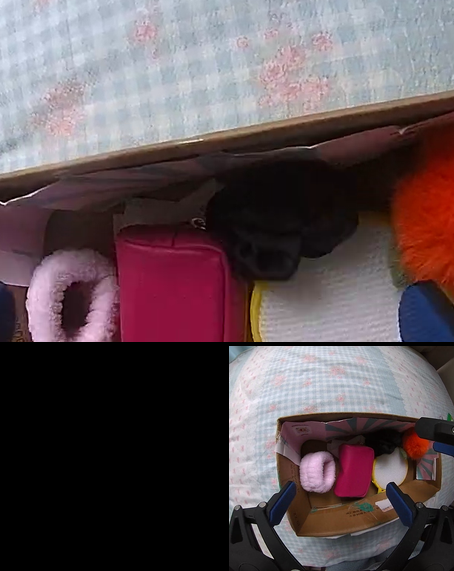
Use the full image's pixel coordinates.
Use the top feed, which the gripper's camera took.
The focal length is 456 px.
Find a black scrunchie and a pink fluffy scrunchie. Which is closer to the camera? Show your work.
Black scrunchie: pixel (277, 229), depth: about 19.1 cm
Pink fluffy scrunchie: pixel (74, 317), depth: about 25.4 cm
Comparison: 19.1 < 25.4
Closer: black scrunchie
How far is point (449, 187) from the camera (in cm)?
14.7
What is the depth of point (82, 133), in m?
0.299
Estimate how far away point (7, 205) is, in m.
0.259
